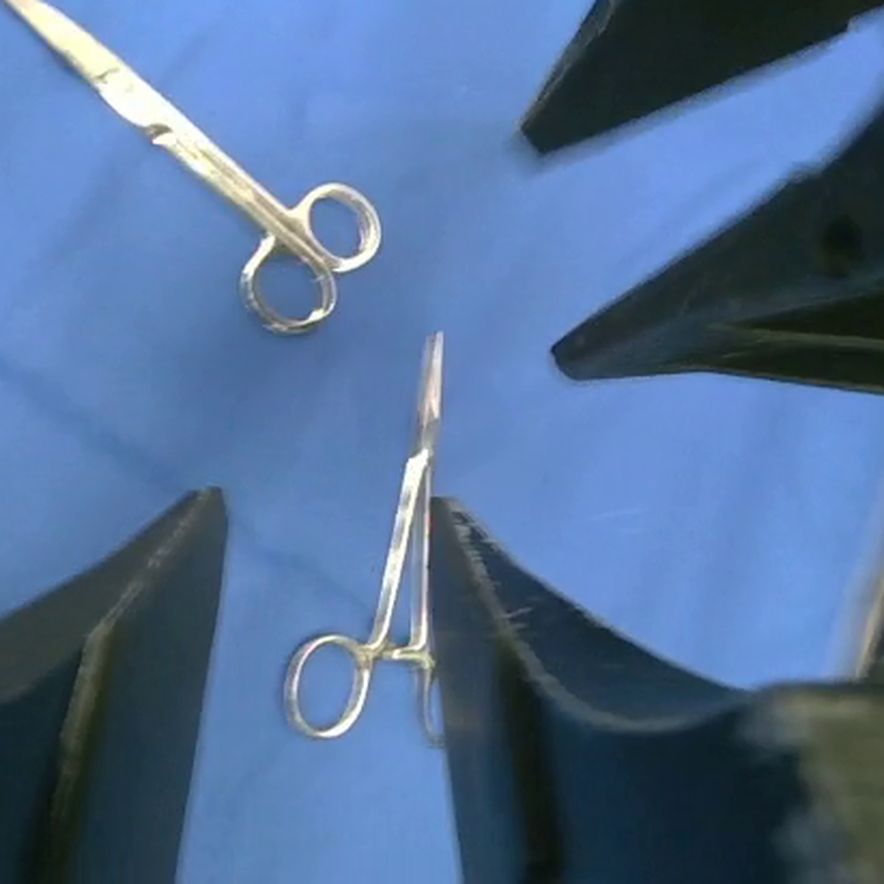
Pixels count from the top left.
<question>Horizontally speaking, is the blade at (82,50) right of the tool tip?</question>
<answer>no</answer>
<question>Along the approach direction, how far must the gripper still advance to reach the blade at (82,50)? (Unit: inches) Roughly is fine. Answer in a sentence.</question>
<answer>Depth-wise, along the approach, the blade at (82,50) lies in front of the fingers by 6 in.</answer>
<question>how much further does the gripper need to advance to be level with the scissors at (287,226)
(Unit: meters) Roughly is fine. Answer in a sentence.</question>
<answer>The approach-axis offset between the TCP and the scissors at (287,226) is 0.13 m.</answer>
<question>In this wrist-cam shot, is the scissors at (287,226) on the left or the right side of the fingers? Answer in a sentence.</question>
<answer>In this image, the scissors at (287,226) sits on the gripper's left.</answer>
